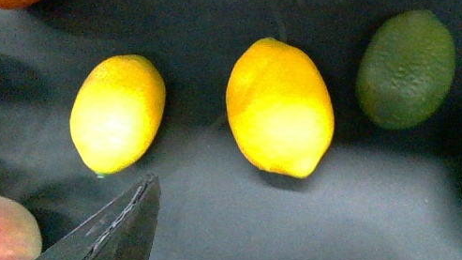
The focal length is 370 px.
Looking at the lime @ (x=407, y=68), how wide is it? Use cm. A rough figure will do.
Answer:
5 cm
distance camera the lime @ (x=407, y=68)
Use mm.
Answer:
215 mm
